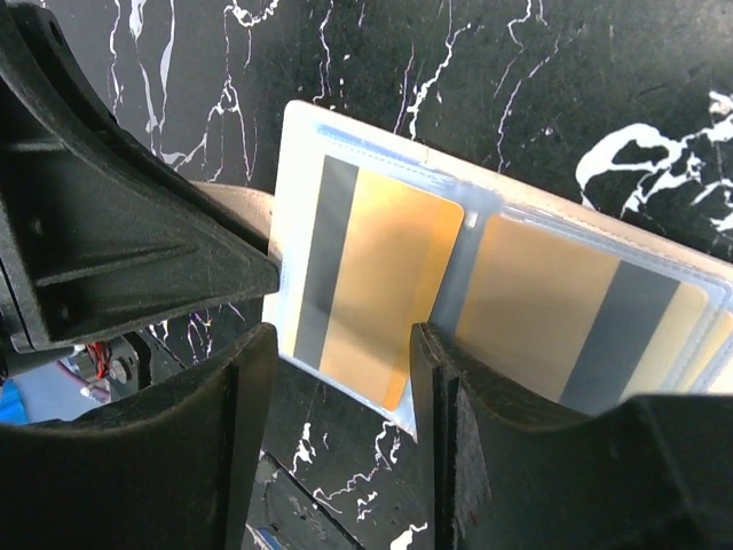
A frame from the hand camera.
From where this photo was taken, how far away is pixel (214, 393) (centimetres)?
About 8.5 cm from the camera.
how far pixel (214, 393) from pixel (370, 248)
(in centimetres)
They're about 7.9 cm apart.
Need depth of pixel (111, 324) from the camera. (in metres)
Somewhere near 0.150 m.
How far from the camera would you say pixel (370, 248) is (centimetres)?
Its depth is about 15.0 cm.
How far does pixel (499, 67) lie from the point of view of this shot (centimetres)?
Maybe 11.7 cm.
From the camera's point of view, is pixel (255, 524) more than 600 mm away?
No
